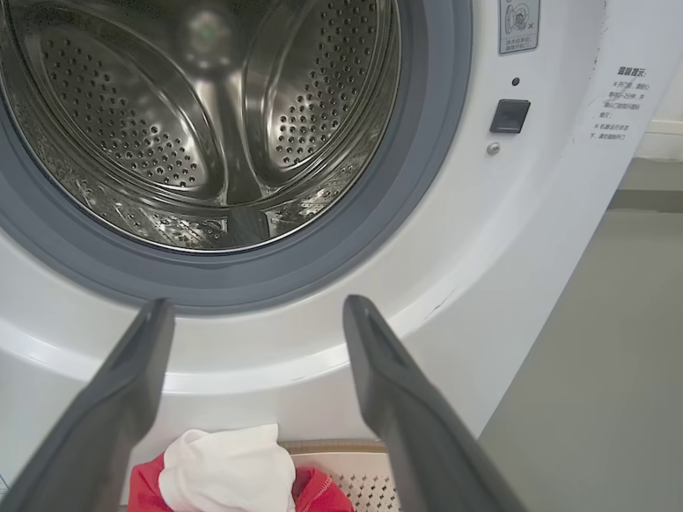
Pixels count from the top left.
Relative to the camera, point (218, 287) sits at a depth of 37 centimeters.
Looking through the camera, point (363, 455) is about 46 centimeters away.
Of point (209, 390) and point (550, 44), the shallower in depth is point (550, 44).
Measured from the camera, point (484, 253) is 37 centimeters away.
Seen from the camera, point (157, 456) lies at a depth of 39 centimeters.
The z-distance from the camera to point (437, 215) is 35 centimeters.
